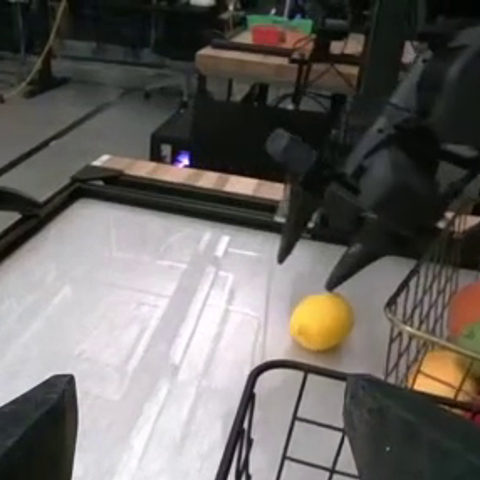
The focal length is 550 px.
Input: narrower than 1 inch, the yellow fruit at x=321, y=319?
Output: No.
